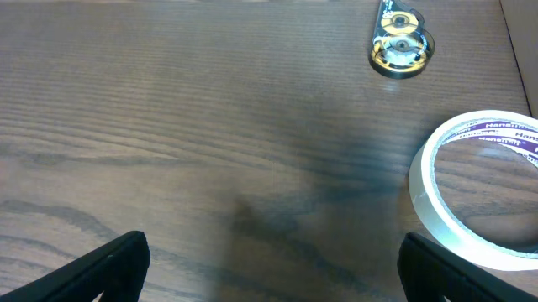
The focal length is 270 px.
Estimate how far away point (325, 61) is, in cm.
23.1
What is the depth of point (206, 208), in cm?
18.9
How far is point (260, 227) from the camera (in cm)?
17.8
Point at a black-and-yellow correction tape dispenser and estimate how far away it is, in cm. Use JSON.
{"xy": [402, 41], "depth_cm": 21.3}
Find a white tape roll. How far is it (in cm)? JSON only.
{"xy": [507, 128], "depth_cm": 16.8}
